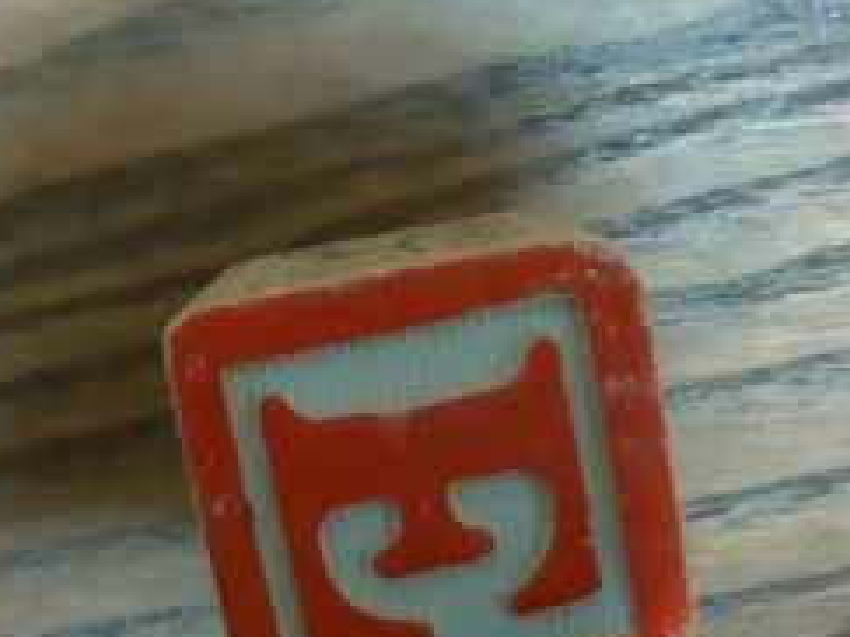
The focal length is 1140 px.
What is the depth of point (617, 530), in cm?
7.2
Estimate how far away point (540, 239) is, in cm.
7.2
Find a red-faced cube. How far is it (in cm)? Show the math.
Location: (414, 386)
Endpoints: (201, 516), (664, 439)
Size in pixels = √((664 − 201)² + (516 − 439)²) = 469 px
Physical size ≈ 3.0 cm
Distance from the camera = focal length × physical size ÷ size in pixels = 1140 × 3.0 ÷ 469 = 7.3 cm
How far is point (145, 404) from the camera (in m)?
0.103
